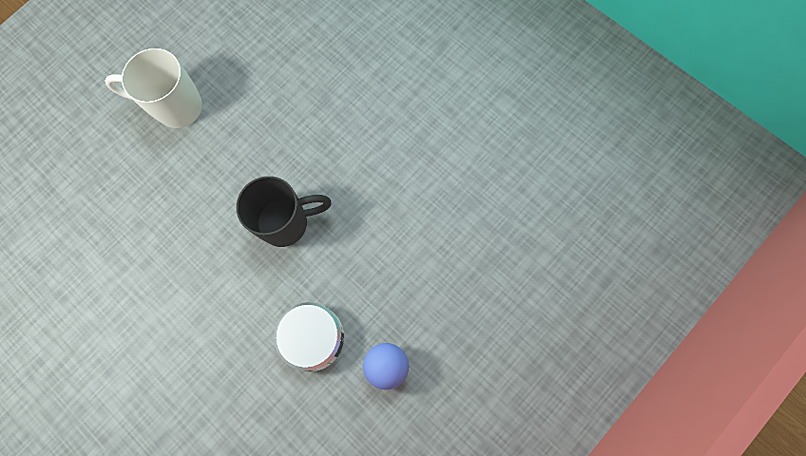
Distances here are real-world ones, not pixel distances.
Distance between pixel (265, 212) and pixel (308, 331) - 18 cm
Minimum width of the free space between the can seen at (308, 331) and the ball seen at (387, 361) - 4 cm
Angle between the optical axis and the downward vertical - 16 deg
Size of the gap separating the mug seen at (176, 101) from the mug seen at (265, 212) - 16 cm
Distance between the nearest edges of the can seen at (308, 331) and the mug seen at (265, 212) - 8 cm
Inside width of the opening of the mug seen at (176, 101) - 8 cm
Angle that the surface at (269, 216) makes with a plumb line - 90 deg
